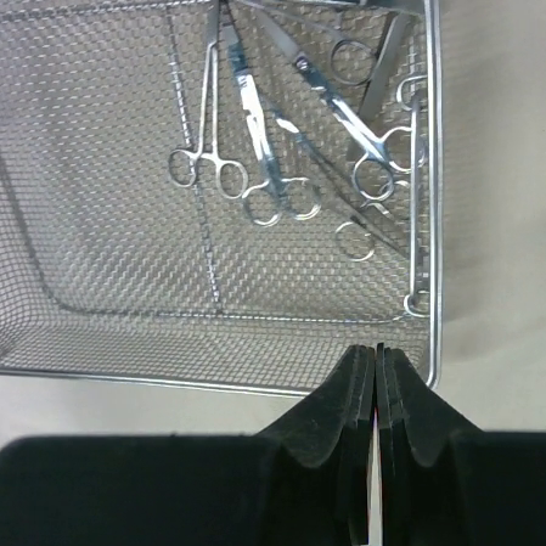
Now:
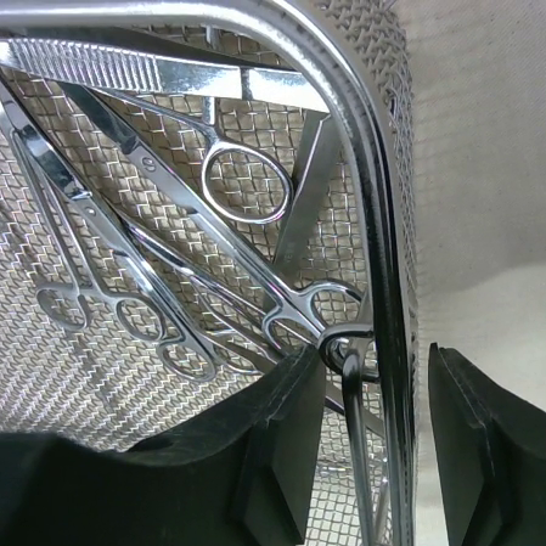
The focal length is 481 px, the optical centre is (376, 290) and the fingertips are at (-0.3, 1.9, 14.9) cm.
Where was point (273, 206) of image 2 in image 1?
[364, 74]
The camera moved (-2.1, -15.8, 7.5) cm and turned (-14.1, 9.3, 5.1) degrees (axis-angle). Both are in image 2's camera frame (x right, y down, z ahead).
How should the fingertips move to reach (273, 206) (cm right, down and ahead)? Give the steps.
In image 1: (364, 74)
Lens distortion: small
With the camera's turn undone = (364, 74) rotated by (14.1, -9.3, -5.1) degrees = (247, -91)
Disparity in y = -91 - 206 = -297 px
Pixels from centre = -91 - 290 = -381 px
Depth = (focal length · move down - pixels from centre · move ahead) / disparity = (481 · (-15.8) - (-381) · 7.5) / (-297) = (-7599.8 - (-2857.5)) / (-297) = -4742.3 / (-297) = 16.0 cm
Right of the camera = (x - centre x) · depth / focal length = (273 - 376) · 16.0 / 481 = -3.4 cm
Down from the camera = (y - centre y) · depth / focal length = (206 - 290) · 16.0 / 481 = -2.8 cm
Offset = (right, down, depth) - fingertips = (-3.4, -2.8, 16.0) - (-0.3, 1.9, 14.9) = (-3.1, -4.7, 1.1) cm
If I closed now, would that point be between the fingertips? no
